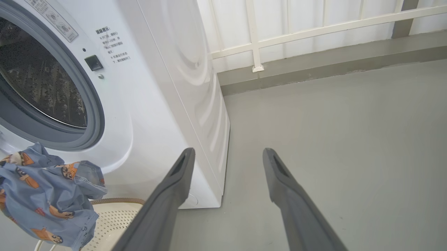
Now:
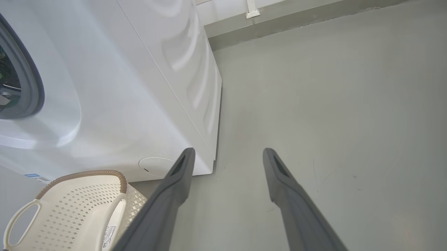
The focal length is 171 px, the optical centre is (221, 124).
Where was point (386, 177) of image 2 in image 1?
[367, 218]
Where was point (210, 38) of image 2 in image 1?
[221, 86]
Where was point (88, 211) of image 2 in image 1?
[103, 235]
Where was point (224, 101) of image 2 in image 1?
[232, 142]
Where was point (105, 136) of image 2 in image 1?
[142, 168]
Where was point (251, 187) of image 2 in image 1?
[254, 222]
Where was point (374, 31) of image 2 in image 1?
[360, 90]
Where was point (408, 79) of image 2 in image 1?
[387, 134]
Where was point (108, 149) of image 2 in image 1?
[139, 179]
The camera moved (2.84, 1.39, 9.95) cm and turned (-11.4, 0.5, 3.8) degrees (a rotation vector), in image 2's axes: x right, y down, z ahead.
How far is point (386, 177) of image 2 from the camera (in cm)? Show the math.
Match in image 1: (367, 218)
Lens distortion: too large to triangulate
Depth ≈ 31.8 cm
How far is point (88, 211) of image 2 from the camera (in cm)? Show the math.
Match in image 1: (103, 235)
Lens distortion: too large to triangulate
Depth ≈ 46.9 cm
